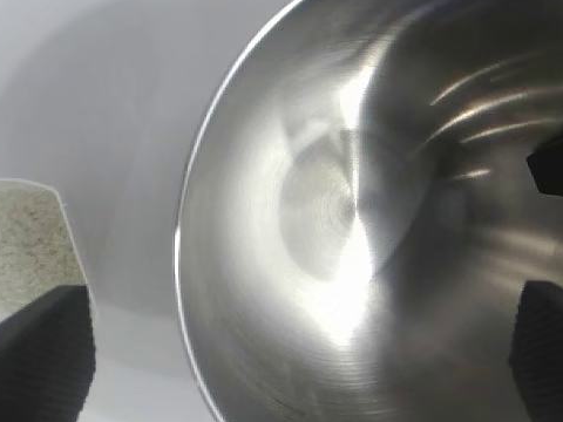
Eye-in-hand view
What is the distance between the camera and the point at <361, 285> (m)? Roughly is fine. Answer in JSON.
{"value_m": 0.32}
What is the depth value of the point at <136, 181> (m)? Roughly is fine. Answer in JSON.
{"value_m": 0.30}
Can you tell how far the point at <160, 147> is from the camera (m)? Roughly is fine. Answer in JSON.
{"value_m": 0.30}
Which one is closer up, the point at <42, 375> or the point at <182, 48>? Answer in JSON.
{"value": "point at <42, 375>"}
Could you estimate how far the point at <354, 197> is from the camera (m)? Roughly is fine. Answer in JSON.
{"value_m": 0.31}
